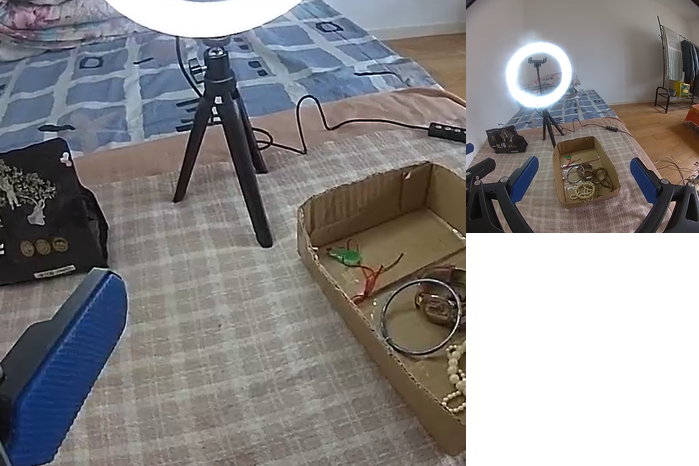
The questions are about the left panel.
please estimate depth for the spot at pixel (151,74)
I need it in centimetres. 90.6
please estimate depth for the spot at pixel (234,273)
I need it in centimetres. 46.3
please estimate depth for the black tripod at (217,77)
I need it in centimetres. 43.3
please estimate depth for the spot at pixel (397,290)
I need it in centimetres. 39.3
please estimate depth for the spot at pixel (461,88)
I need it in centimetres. 139.3
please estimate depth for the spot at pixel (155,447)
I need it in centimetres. 33.3
